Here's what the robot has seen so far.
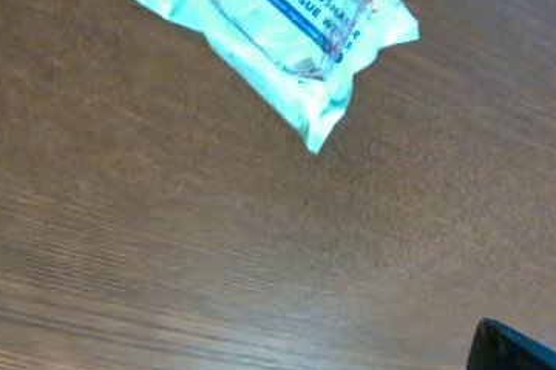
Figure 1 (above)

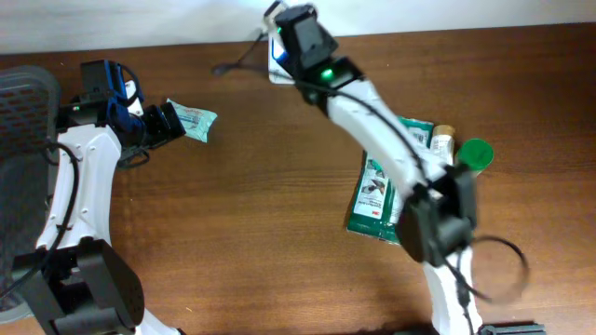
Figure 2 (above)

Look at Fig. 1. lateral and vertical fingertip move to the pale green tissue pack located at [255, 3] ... Right: 0 inches, up: 2 inches.
